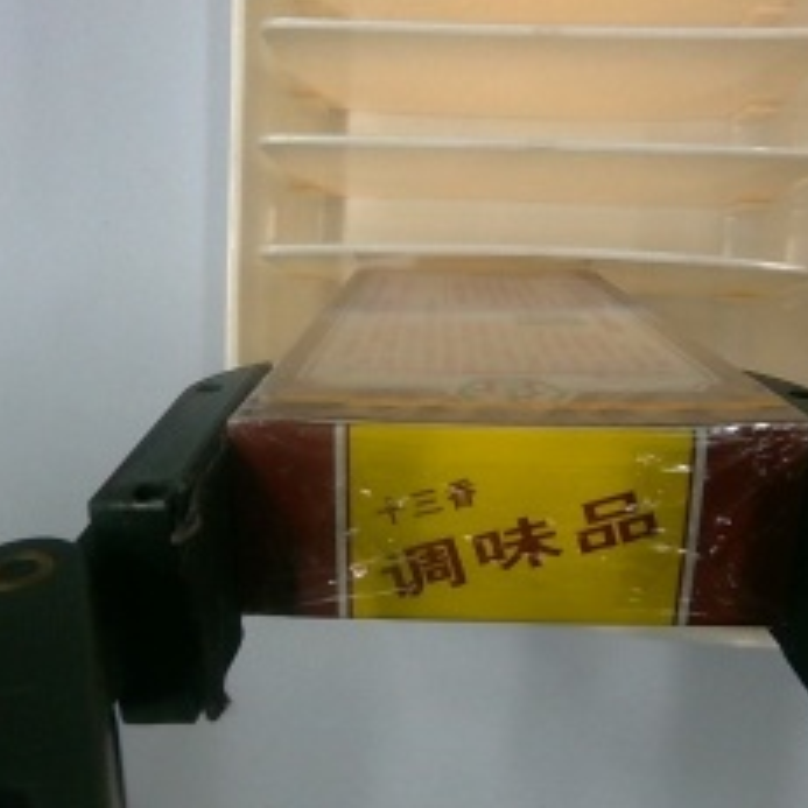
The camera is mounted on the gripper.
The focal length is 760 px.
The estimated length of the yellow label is 30 mm.
